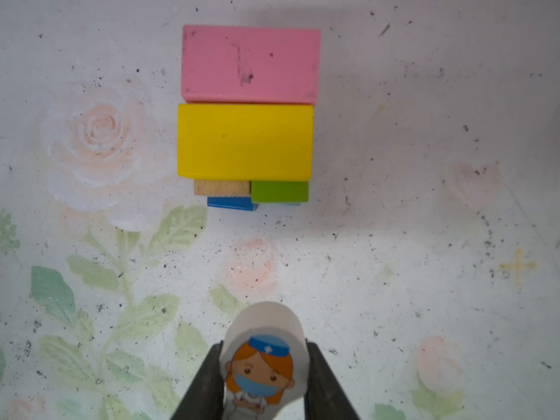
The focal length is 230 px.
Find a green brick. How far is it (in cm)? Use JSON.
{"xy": [269, 191], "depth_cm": 12.0}
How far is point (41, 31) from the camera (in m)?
0.179
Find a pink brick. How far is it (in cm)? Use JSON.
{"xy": [241, 64], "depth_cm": 10.1}
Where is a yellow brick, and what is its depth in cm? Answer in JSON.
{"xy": [239, 142], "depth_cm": 10.4}
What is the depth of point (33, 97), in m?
0.182
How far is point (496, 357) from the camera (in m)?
0.179
